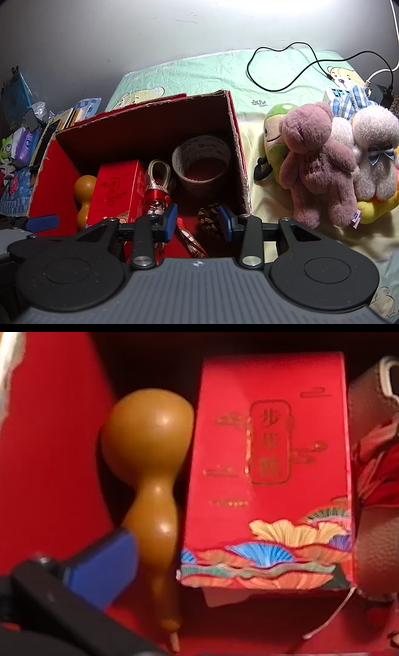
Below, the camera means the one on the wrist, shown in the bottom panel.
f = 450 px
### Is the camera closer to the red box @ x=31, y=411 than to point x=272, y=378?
yes

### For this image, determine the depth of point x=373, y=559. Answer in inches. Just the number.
8.1

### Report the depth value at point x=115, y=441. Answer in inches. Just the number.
9.2

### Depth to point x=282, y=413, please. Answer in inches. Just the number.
8.8

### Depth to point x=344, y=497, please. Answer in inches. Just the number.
7.9

